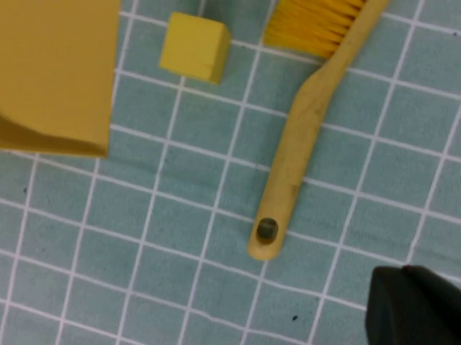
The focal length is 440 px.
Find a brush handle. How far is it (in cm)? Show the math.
Position in the image: (310, 107)
Edge pixels: (251, 255), (352, 24)
Size in the image = √((352 - 251)² + (255 - 24)²) = 252 px
Physical size ≈ 17.1 cm
Distance from the camera = focal length × physical size / size in the image = 440 × 17.1 / 252 = 29.9 cm
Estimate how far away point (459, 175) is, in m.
0.305
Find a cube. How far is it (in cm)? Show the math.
Position in the image: (196, 46)
Edge pixels: (165, 40), (226, 55)
Size in the image = √((226 - 165)² + (55 - 40)²) = 63 px
Physical size ≈ 4.4 cm
Distance from the camera = focal length × physical size / size in the image = 440 × 4.4 / 63 = 30.7 cm
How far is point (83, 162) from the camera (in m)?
0.335
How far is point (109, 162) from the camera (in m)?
0.332
